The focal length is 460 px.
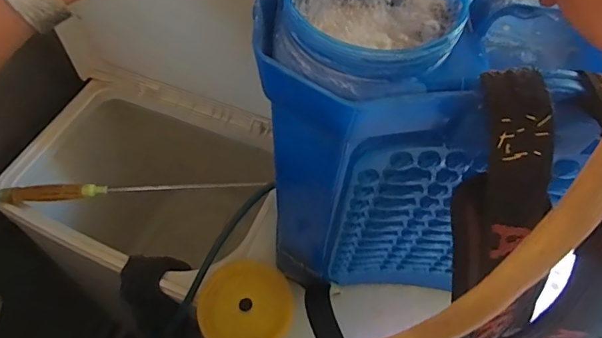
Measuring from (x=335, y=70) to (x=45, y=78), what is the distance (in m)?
0.730

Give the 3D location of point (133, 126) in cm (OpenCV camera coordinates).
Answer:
(-35.1, -8.8, 98.2)

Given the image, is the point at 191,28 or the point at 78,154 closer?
the point at 78,154

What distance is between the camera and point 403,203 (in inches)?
16.38

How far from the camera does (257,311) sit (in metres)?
0.635

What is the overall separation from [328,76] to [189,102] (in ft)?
2.117

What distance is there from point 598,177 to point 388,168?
18.1 cm

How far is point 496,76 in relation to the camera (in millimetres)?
270

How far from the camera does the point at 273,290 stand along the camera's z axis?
0.643 metres

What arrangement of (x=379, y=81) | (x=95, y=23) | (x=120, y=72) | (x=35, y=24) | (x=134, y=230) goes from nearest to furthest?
(x=35, y=24) < (x=379, y=81) < (x=95, y=23) < (x=120, y=72) < (x=134, y=230)

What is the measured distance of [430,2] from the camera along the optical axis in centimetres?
31.2

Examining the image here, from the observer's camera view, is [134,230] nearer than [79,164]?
No

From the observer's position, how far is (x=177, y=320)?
677mm

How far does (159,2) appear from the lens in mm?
920

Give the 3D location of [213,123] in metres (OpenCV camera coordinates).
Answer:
(-0.168, -0.088, 0.900)

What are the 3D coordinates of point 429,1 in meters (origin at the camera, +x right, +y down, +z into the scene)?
(0.088, -0.115, 0.313)

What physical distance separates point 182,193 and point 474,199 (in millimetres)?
1136

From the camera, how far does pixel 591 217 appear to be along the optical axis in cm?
18.7

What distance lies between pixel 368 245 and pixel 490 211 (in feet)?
0.803

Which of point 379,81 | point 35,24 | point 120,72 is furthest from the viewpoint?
point 120,72

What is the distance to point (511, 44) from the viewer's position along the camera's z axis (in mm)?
339

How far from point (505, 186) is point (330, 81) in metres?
0.121

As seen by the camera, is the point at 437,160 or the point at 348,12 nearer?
the point at 348,12
